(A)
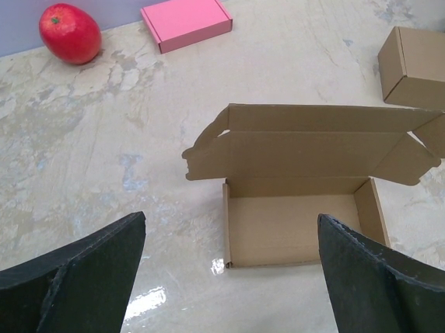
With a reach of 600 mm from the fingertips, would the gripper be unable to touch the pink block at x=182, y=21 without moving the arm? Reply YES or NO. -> NO
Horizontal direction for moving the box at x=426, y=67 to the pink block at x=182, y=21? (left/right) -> left
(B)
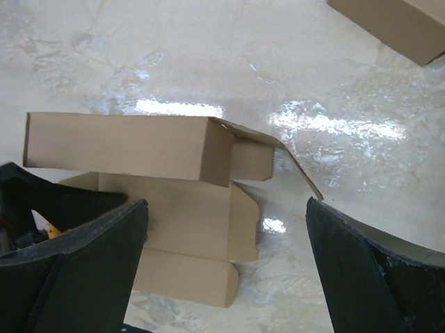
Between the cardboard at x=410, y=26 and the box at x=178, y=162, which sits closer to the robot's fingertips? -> box
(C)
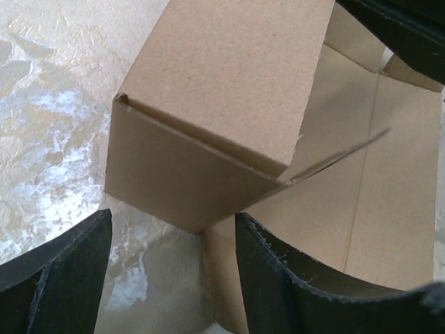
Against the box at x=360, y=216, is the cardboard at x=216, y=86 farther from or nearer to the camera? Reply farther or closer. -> closer
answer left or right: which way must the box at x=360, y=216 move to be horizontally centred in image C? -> left
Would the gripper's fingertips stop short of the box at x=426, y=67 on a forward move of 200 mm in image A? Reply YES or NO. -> YES
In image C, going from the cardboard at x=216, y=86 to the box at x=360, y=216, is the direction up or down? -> down
